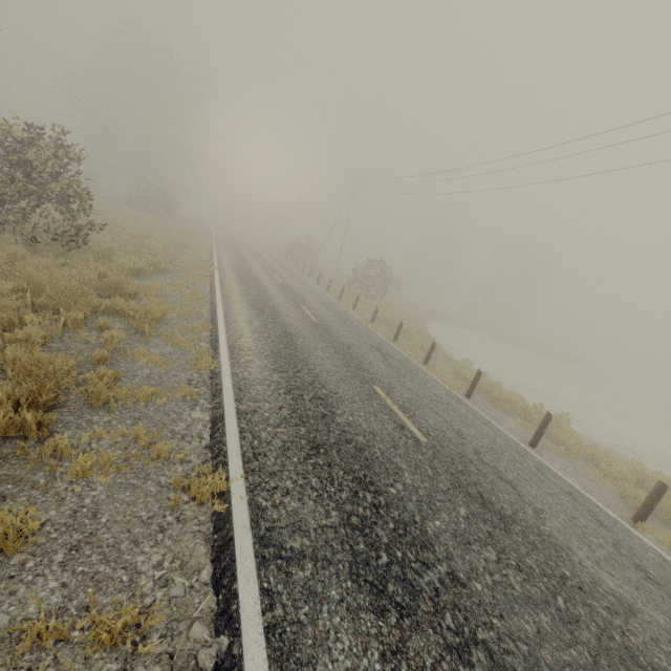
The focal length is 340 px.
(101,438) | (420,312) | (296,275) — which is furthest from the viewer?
(420,312)

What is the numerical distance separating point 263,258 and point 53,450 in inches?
1046

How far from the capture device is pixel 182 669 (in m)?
2.37

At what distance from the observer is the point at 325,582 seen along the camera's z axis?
3146 mm

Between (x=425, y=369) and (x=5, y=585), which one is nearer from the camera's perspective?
(x=5, y=585)

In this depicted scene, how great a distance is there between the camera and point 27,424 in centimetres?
370

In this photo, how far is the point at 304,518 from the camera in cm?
378

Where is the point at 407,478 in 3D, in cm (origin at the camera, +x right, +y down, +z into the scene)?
(109, 217, 509)

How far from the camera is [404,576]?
3463 millimetres

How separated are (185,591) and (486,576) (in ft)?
10.5

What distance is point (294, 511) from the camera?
12.6ft

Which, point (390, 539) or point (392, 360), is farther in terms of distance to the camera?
point (392, 360)

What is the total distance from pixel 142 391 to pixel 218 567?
3.04m

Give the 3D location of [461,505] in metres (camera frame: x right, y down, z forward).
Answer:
(1.84, 2.48, 4.89)

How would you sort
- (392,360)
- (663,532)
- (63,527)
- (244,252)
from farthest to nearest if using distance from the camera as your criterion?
(244,252), (392,360), (663,532), (63,527)

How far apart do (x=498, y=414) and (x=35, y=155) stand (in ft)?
52.9

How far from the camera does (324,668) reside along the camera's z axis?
8.26 ft

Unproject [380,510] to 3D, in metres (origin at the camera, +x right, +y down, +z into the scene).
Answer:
(0.57, 2.22, 4.26)

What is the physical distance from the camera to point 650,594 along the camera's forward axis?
4504 mm

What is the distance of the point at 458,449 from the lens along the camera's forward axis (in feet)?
21.8

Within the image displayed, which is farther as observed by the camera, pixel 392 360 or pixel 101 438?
pixel 392 360

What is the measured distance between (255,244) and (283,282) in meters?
24.1
